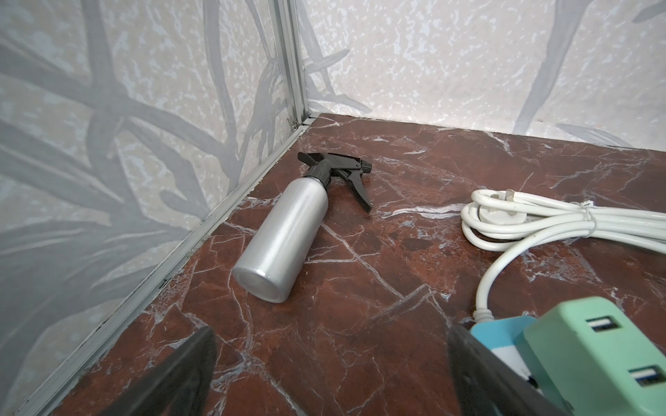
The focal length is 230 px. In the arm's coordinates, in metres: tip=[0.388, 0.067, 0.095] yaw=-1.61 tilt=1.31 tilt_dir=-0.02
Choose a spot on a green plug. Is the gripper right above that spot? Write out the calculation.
Green plug: at (597, 366)
Spot straight below the gripper: (339, 396)
Gap right in the picture ≈ 0.105 m
Gap up in the picture ≈ -0.008 m (as if seen from straight overhead; perspective puts the point's pixel above the landing spot)
Picture right, in the arm's axes = (cos(yaw), sin(yaw)) = (cos(-1.61), sin(-1.61)) = (-0.039, -0.999)
Picture up, in the arm's axes = (-sin(yaw), cos(yaw)) = (0.999, -0.039)
Move = gap right × picture right + gap up × picture up = 0.105 × (-0.039, -0.999) + (-0.008) × (0.999, -0.039) = (-0.012, -0.105) m
Target = tip + move = (0.388, 0.067) + (-0.012, -0.105) = (0.376, -0.038) m
Length of the move = √((-0.012)² + (-0.105)²) = 0.106 m
Lined up (within 0.02 m)? 0.106 ≥ 0.02, so no
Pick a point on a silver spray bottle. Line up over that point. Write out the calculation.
Silver spray bottle: at (269, 265)
Spot straight below the gripper: (339, 396)
Gap right in the picture ≈ -0.048 m
Gap up in the picture ≈ 0.067 m
Picture right, in the arm's axes = (cos(yaw), sin(yaw)) = (cos(-1.61), sin(-1.61)) = (-0.039, -0.999)
Picture up, in the arm's axes = (-sin(yaw), cos(yaw)) = (0.999, -0.039)
Move = gap right × picture right + gap up × picture up = -0.048 × (-0.039, -0.999) + 0.067 × (0.999, -0.039) = (0.069, 0.045) m
Target = tip + move = (0.388, 0.067) + (0.069, 0.045) = (0.457, 0.112) m
Length of the move = √(0.069² + 0.045²) = 0.082 m
Already lined up (within 0.02 m)? 0.082 ≥ 0.02, so no
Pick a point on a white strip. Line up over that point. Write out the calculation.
White strip: at (56, 386)
Spot straight below the gripper: (339, 396)
Gap right in the picture ≈ -0.242 m
Gap up in the picture ≈ 0.021 m
Picture right, in the arm's axes = (cos(yaw), sin(yaw)) = (cos(-1.61), sin(-1.61)) = (-0.039, -0.999)
Picture up, in the arm's axes = (-sin(yaw), cos(yaw)) = (0.999, -0.039)
Move = gap right × picture right + gap up × picture up = -0.242 × (-0.039, -0.999) + 0.021 × (0.999, -0.039) = (0.030, 0.241) m
Target = tip + move = (0.388, 0.067) + (0.030, 0.241) = (0.418, 0.308) m
Length of the move = √(0.030² + 0.241²) = 0.243 m
Already lined up (within 0.02 m)? 0.243 ≥ 0.02, so no
